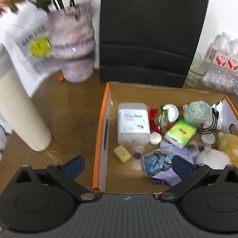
At what distance from the camera does the yellow eraser-like block seen at (122, 154) appear? (Unit: cm) No need to be exact.

26 cm

How far is it from point (147, 150) over to the yellow eraser-like block seen at (122, 154)? (Unit: cm) No need to be exact.

5 cm

the depth at point (195, 57)? (Unit: cm) No need to be exact.

39 cm

How far away does the black paper bag seen at (151, 40) sit from the point where this was shot? (Unit: cm) No need to be exact.

30 cm

What distance separates the crumpled blue wrapper seen at (156, 162) from the camera? (Unit: cm) No need to be exact.

23 cm

How far away does point (92, 117) sit from the point where this was shot? (Unit: cm) No need to be exact.

34 cm

i need the depth for point (151, 113)
(Unit: cm) No need to be exact.

29 cm

What's the camera depth reading for point (30, 44)? (Unit: cm) No need to be exact.

34 cm

